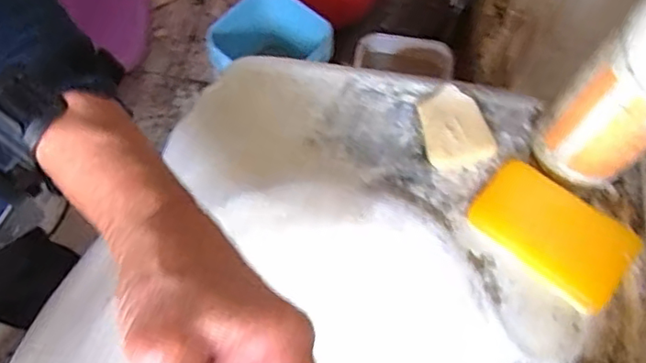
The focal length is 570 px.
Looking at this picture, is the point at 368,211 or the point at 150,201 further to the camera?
the point at 368,211

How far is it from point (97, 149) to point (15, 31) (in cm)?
7.4

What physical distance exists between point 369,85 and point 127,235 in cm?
23.3

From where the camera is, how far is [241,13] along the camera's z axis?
3.930 ft

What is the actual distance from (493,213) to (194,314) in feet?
0.744

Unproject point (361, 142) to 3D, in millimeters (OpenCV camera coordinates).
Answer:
(28, -29, 425)

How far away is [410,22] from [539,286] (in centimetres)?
121.8

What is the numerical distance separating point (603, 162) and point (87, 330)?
350 mm

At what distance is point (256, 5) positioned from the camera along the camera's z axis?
1192 mm

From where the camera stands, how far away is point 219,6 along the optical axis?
148.9 cm

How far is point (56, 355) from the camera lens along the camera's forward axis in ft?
1.188

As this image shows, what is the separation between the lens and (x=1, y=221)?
292 mm

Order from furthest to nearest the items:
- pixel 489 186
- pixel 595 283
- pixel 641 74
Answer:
pixel 489 186 > pixel 595 283 > pixel 641 74

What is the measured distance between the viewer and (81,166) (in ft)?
0.938

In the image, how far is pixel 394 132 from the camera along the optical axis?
0.428 metres

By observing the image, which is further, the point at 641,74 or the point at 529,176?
the point at 529,176

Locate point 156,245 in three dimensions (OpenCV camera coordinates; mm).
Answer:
(-77, 29, 263)

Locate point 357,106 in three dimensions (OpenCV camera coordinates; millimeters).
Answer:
(26, -57, 434)

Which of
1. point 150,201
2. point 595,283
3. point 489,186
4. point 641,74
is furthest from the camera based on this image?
point 489,186

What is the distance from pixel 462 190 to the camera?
40.8cm

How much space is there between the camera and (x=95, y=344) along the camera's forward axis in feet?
1.211

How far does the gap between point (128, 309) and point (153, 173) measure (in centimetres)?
7.1

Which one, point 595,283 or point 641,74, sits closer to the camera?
point 641,74
